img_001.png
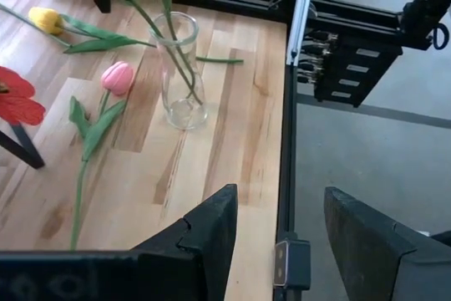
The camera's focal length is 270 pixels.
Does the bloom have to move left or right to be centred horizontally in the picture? right
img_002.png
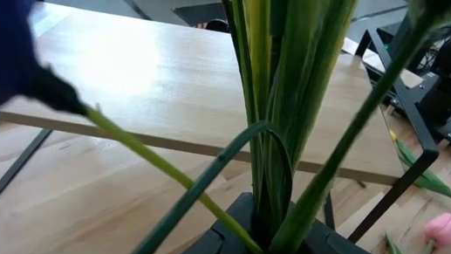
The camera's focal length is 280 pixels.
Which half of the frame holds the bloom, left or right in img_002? right
